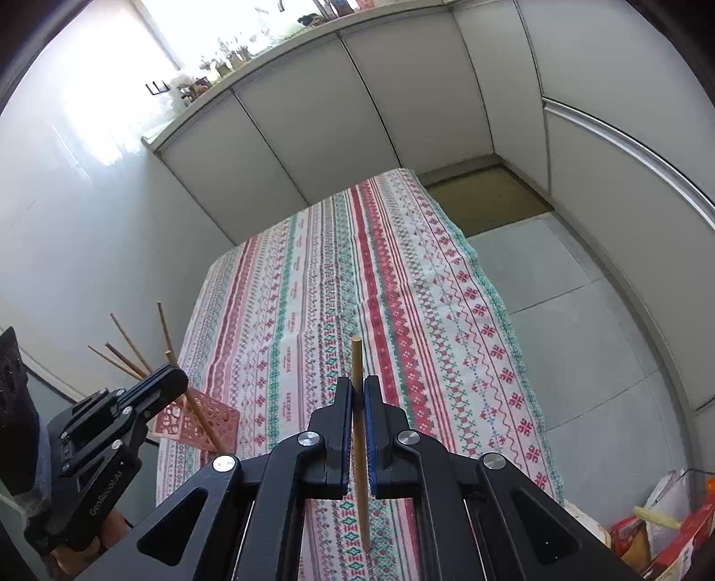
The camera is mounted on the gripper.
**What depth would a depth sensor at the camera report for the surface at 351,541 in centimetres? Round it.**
It's 21 cm away.

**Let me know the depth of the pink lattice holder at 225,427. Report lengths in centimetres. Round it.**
The camera is 33 cm from the pink lattice holder at 225,427.

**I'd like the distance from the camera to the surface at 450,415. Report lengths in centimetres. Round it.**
26 cm or so.

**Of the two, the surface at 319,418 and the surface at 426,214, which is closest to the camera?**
The surface at 319,418.

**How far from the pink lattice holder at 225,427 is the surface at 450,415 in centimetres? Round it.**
Looks like 29 cm.

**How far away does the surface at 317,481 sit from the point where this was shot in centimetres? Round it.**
I'd estimate 6 cm.

